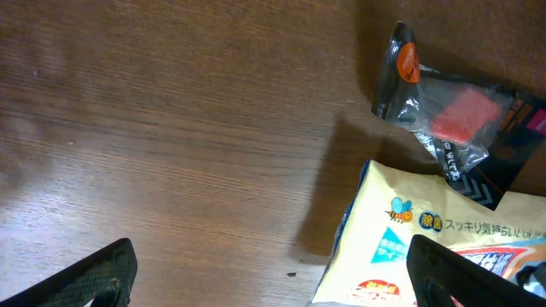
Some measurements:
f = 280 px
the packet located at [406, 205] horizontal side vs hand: Right
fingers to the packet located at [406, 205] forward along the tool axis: 3in
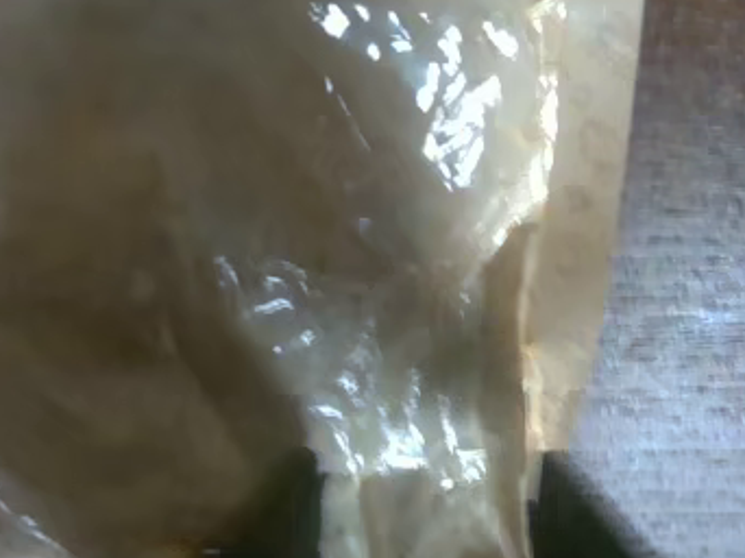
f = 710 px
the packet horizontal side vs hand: Left
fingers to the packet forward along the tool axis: 1in
